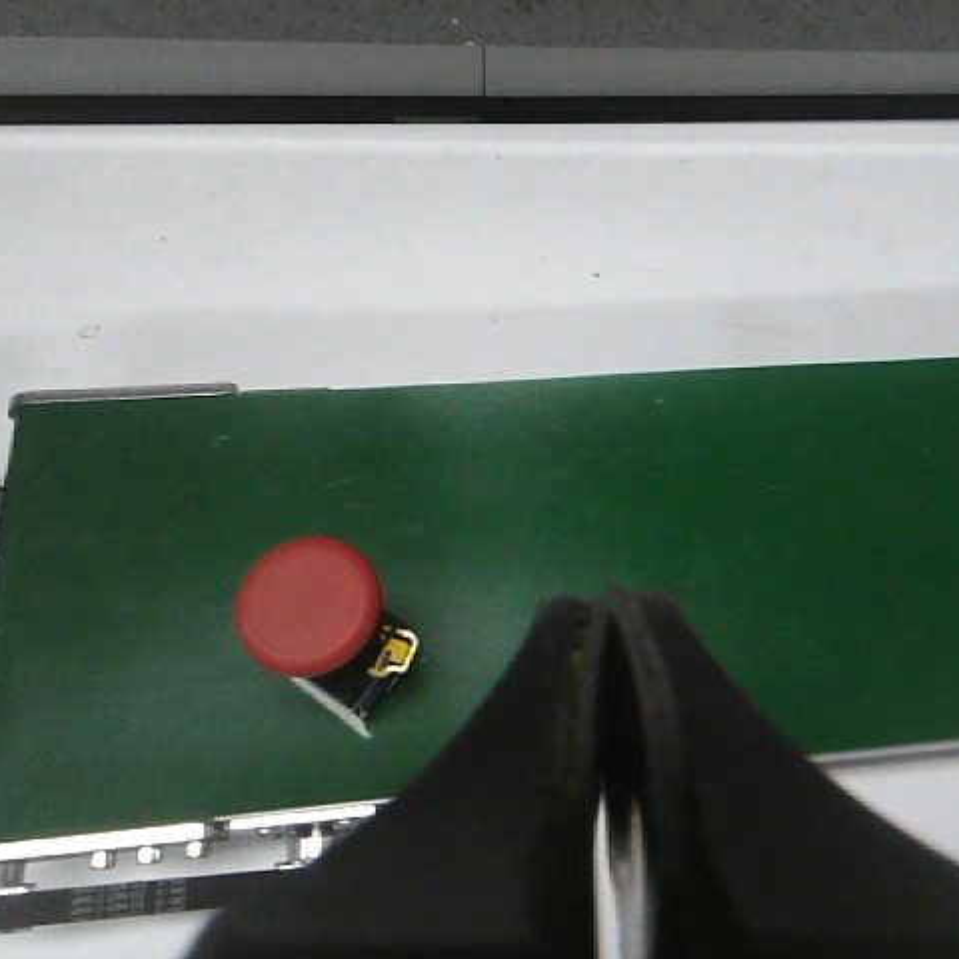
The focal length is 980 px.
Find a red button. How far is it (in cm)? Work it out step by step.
Location: (308, 604)
Endpoints: (279, 546), (338, 665)
Span in the image = √((338 - 279)² + (665 - 546)²) = 133 px
Real span ≈ 4.1 cm
Distance = focal length × real span / span in the image = 980 × 4.1 / 133 = 30.2 cm
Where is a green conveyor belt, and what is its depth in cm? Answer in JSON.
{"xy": [886, 538], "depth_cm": 36.5}
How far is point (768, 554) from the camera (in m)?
0.358
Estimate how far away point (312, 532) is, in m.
0.345
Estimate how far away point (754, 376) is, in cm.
38.6
